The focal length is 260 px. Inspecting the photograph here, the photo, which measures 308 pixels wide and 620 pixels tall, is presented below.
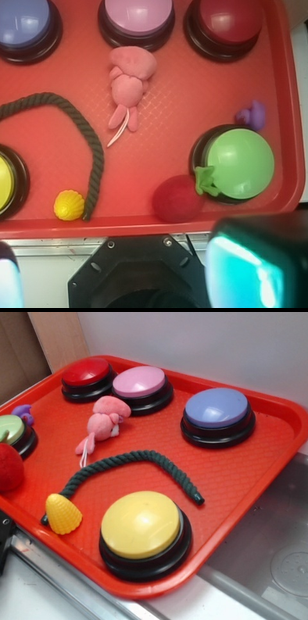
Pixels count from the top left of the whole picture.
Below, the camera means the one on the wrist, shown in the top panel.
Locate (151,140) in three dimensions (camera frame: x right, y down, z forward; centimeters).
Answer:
(-0.3, -1.5, 28.5)

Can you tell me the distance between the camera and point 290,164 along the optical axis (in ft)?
1.00

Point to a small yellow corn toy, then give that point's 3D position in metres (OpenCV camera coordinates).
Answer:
(69, 204), at (-0.082, 0.049, 0.244)

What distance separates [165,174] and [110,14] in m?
0.17

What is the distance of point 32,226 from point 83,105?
14.0cm

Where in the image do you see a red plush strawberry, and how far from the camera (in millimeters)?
(179, 198), 243 millimeters

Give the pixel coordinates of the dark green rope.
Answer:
(85, 134)

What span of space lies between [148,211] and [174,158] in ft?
0.21

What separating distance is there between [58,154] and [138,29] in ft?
0.50

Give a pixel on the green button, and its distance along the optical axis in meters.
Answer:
(238, 163), 0.262 meters

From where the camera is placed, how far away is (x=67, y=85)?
0.28 m

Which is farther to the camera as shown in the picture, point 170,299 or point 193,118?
point 193,118

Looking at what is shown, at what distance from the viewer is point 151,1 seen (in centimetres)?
26.3

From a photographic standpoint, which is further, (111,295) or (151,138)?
(151,138)

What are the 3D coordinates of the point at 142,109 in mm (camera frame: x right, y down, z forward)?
(-12, -49, 287)

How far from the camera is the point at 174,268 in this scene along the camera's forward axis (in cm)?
25.7

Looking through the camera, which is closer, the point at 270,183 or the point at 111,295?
the point at 111,295

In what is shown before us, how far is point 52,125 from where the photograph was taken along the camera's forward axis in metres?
0.27

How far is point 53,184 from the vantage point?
0.868ft

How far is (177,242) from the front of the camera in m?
0.27

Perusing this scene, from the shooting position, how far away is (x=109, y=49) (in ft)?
0.94
